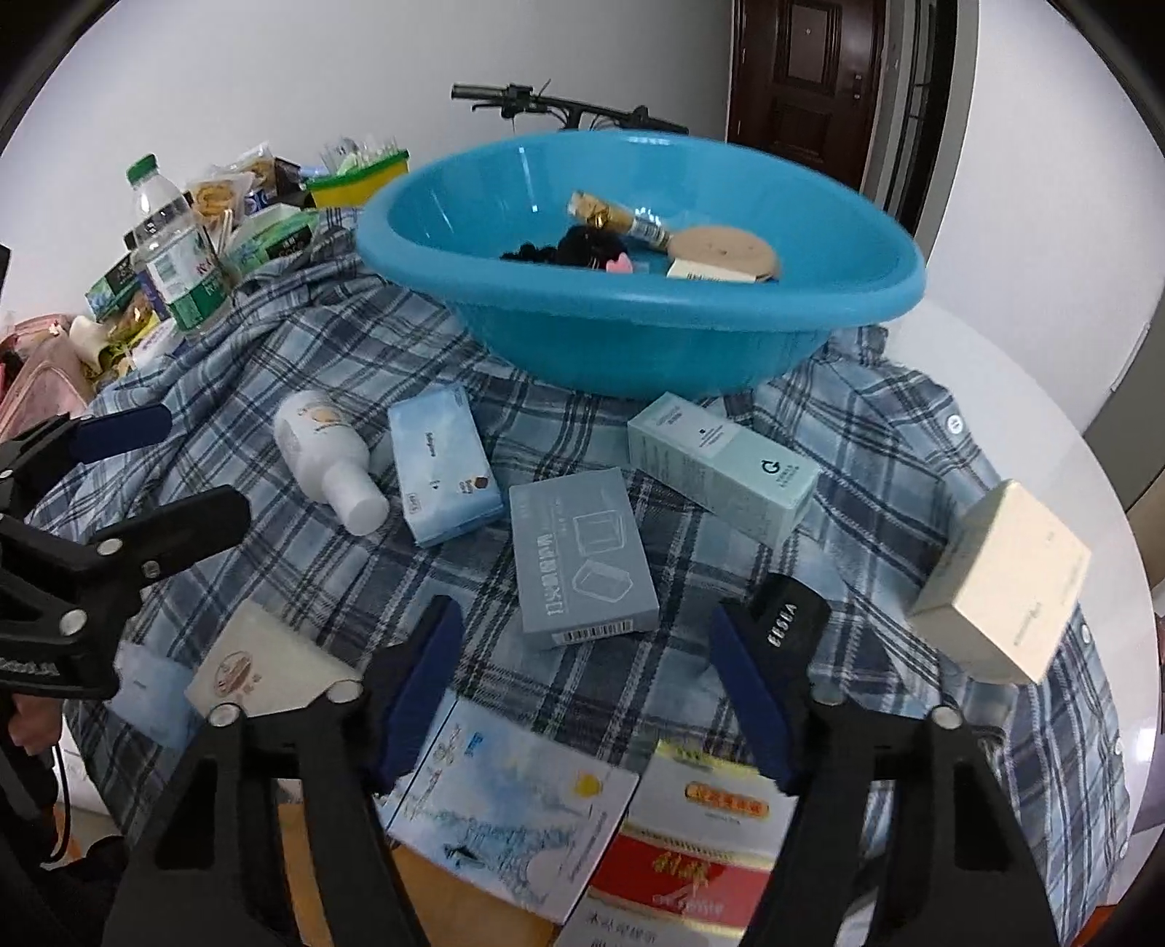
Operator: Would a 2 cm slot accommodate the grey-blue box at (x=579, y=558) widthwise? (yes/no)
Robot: No.
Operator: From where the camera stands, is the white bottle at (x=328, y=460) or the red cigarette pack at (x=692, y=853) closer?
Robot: The red cigarette pack is in front.
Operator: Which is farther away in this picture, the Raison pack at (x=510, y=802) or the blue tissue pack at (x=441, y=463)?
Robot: That would be the blue tissue pack.
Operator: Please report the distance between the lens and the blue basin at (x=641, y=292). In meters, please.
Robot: Looks like 0.126 m.
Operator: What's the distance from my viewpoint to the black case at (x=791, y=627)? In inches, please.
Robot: Estimated at 5.1 in.
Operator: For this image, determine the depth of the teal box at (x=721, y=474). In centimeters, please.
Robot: Maybe 16.2 cm.
